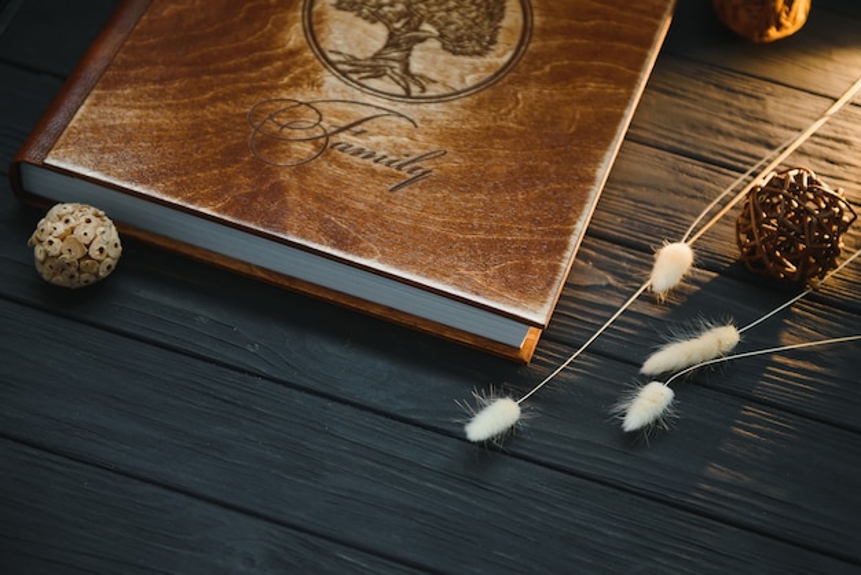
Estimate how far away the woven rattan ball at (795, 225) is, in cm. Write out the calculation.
Opposite edges: (810, 169), (766, 276)
True size: about 5.2 cm
Size in the image = sqrt((810 - 766)^2 + (276 - 169)^2) = 116 px
Focal length: about 2070 px
Depth = focal length * true size / size in the image = 2070 * 5.2 / 116 = 92.8 cm
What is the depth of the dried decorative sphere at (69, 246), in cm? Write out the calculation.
Opposite edges: (28, 245), (122, 245)
True size: about 4.1 cm
Size in the image = 122 - 28 = 94 px
Depth = focal length * true size / size in the image = 2070 * 4.1 / 94 = 90.3 cm
